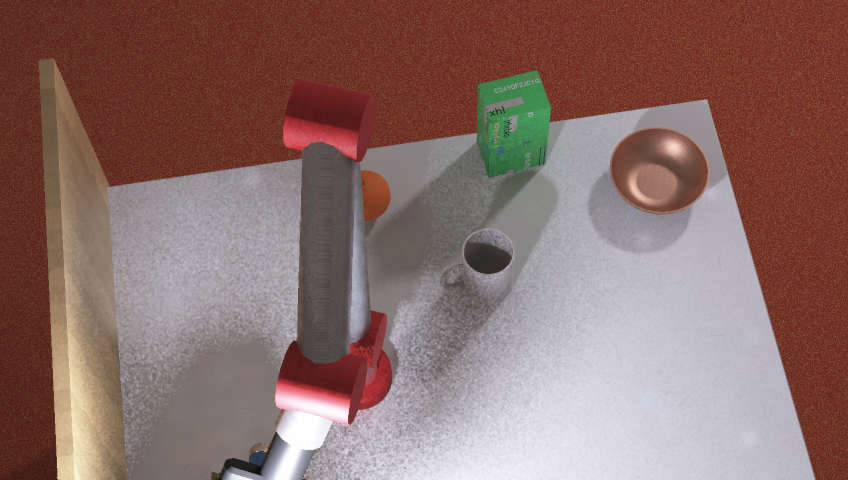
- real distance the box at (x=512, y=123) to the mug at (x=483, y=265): 0.22 m
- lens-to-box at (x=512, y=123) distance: 2.19 m
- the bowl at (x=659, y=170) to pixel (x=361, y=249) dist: 0.68 m
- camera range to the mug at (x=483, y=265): 2.24 m
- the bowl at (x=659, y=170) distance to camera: 2.31 m
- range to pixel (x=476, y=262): 2.24 m
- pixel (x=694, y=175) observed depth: 2.29 m
